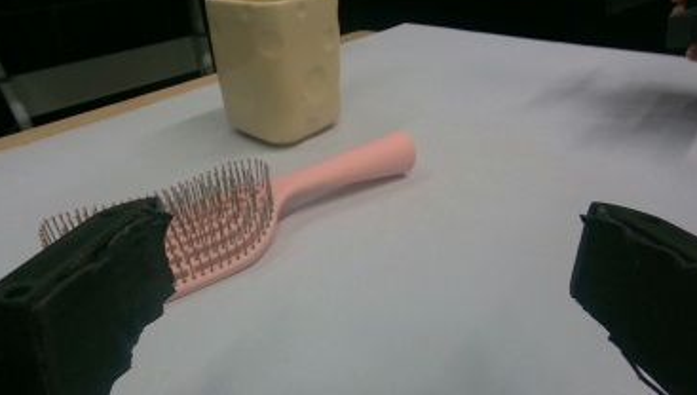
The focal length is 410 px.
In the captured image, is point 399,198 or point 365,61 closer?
point 399,198

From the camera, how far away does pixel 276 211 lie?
9.53 inches

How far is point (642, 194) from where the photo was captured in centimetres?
27.8

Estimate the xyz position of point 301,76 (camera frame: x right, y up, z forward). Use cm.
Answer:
(-3.7, 9.2, 31.6)

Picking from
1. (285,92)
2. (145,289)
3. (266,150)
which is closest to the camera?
(145,289)

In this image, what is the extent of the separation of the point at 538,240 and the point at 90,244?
232 mm

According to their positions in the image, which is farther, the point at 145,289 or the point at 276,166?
the point at 276,166

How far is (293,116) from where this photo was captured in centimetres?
32.7

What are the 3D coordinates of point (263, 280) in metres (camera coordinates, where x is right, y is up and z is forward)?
(-0.046, -0.044, 0.217)

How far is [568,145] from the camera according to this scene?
0.34 meters

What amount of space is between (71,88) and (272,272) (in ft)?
5.78

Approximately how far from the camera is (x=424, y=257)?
0.758ft

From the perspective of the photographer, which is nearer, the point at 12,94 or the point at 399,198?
the point at 399,198

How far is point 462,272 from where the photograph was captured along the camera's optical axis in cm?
22.0

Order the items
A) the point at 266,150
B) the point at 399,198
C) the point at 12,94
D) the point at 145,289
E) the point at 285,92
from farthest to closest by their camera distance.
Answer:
the point at 12,94 > the point at 266,150 > the point at 285,92 > the point at 399,198 > the point at 145,289

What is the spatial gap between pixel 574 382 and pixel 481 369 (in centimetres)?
3.6

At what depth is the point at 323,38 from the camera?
32.2cm

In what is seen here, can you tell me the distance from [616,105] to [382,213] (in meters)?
0.29

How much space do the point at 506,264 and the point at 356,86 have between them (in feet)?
0.99

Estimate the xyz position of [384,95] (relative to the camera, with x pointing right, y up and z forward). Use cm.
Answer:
(3.8, 10.7, 43.9)

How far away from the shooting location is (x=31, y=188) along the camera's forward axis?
296 millimetres

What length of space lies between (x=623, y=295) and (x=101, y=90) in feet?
6.37

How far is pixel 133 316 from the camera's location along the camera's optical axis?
0.07 m
